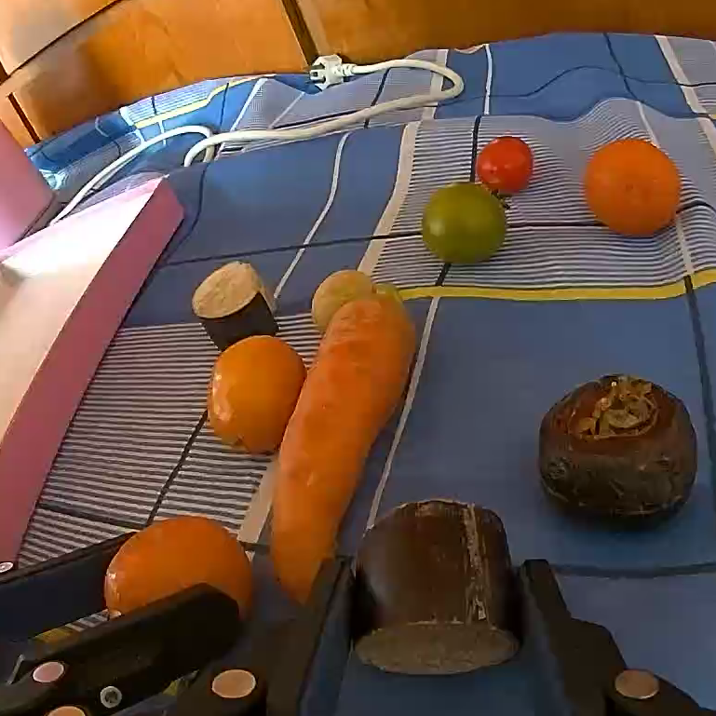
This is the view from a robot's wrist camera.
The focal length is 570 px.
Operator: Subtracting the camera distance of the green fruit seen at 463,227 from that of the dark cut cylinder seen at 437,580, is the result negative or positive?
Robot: Negative.
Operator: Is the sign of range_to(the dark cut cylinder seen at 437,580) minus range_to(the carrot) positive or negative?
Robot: Negative.
